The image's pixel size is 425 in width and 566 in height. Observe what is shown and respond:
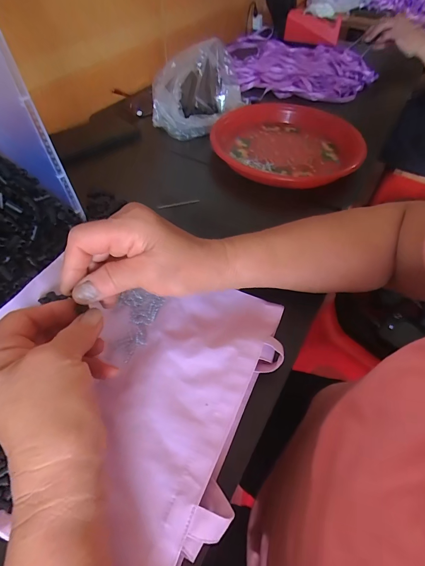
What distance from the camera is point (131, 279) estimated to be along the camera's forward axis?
0.23 m

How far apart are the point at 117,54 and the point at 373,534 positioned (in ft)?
2.73

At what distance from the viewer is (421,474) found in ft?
0.62

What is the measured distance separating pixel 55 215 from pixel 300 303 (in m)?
0.29

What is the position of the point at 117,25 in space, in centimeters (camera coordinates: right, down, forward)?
(-18.0, -48.6, 60.4)

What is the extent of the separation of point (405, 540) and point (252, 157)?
18.75 inches

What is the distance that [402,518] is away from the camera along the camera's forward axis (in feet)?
0.60

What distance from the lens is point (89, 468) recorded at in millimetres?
174

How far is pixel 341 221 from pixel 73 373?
27.9cm

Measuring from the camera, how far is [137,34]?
24.36 inches

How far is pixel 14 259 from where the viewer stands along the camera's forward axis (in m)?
0.34

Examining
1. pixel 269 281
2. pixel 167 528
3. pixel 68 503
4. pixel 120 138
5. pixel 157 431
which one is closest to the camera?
pixel 68 503

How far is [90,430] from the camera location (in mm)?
180

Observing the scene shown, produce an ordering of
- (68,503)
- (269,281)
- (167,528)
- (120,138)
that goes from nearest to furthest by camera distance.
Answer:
(68,503) → (167,528) → (269,281) → (120,138)

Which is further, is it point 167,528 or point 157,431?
point 157,431

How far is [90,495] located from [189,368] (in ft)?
0.39

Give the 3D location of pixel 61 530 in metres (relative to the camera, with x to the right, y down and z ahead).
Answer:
(-0.073, 0.119, 0.154)

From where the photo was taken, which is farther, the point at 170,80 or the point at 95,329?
the point at 170,80

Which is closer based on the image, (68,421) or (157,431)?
(68,421)

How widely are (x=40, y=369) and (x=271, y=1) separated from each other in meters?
1.02

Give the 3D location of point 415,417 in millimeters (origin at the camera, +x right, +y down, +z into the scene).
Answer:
(133, 88, 211)

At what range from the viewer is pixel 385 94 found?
2.591 ft

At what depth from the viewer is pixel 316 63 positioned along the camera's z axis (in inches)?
28.13
